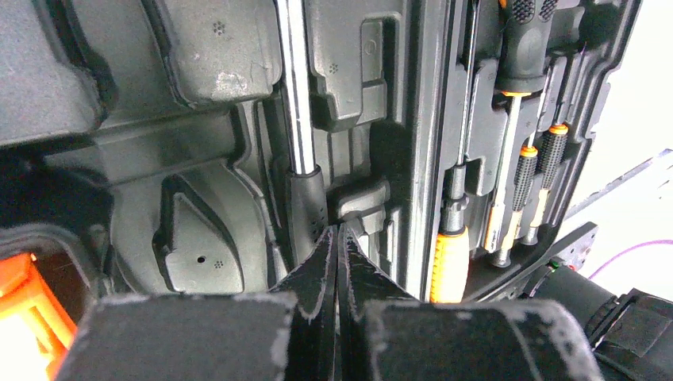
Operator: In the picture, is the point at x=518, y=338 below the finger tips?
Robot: Yes.
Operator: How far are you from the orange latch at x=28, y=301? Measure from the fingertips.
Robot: 0.100 m.
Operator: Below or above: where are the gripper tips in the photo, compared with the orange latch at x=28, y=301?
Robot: Above.
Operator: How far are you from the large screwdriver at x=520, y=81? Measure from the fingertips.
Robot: 0.115 m.
